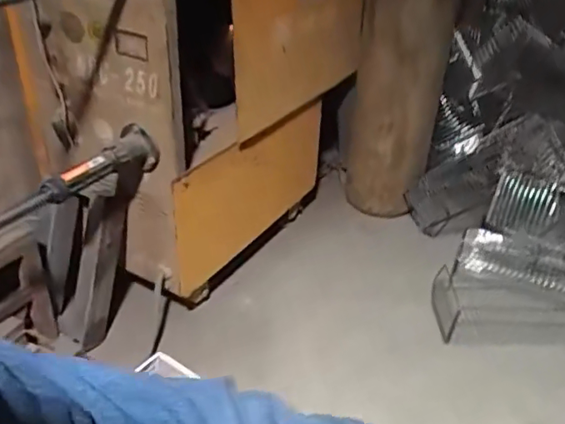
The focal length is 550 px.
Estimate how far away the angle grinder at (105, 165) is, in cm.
87.3
